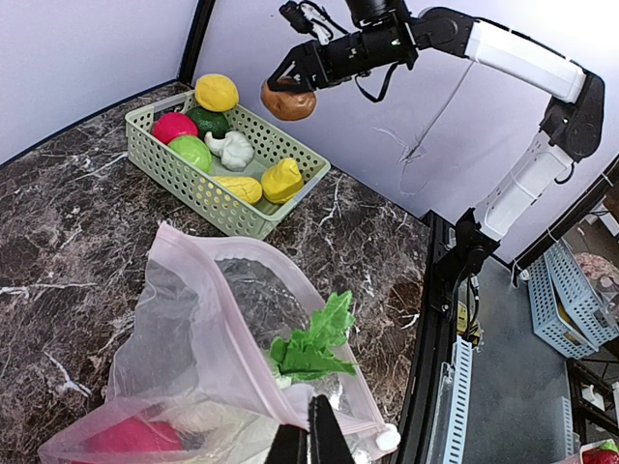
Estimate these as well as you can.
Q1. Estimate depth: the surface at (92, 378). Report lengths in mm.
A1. 277 mm.

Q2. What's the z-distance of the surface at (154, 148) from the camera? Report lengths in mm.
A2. 444 mm.

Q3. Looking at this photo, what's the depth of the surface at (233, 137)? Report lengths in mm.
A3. 568 mm.

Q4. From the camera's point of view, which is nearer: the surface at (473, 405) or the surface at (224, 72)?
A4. The surface at (473, 405).

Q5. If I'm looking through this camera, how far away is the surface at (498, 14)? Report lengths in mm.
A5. 467 mm.

